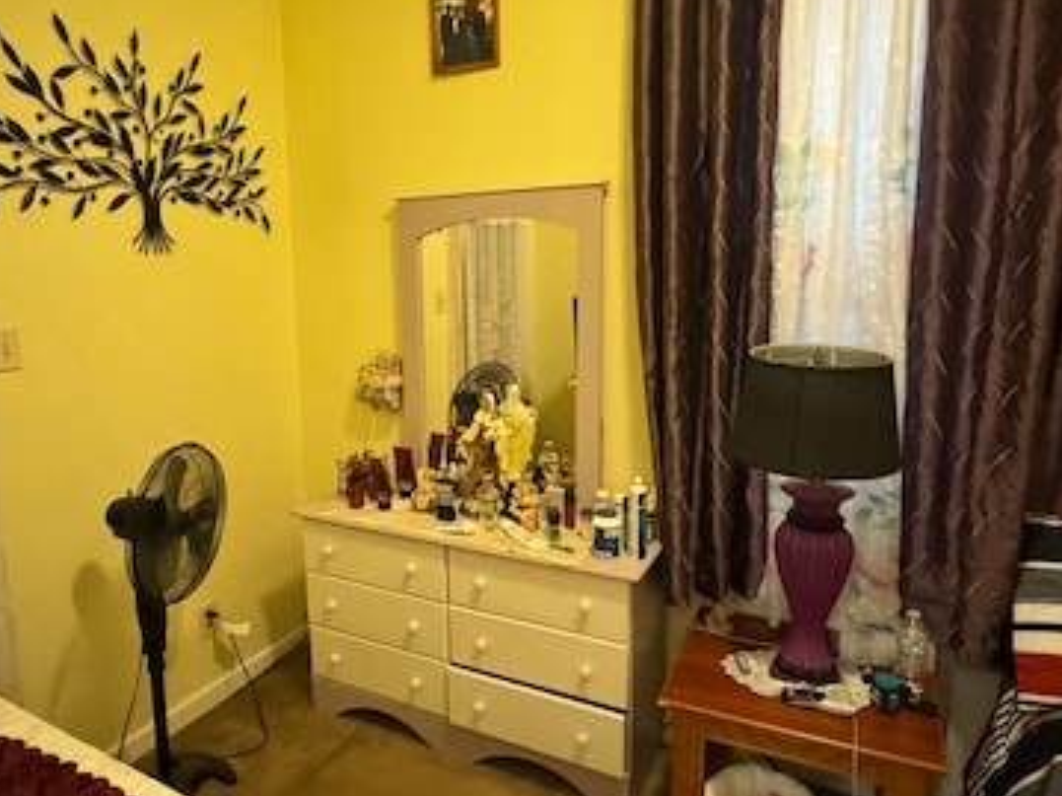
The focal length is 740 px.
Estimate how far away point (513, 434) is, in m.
2.24
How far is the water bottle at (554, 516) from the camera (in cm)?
212.7
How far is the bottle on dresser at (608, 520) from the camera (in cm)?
195.2
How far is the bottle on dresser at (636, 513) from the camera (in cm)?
196.0
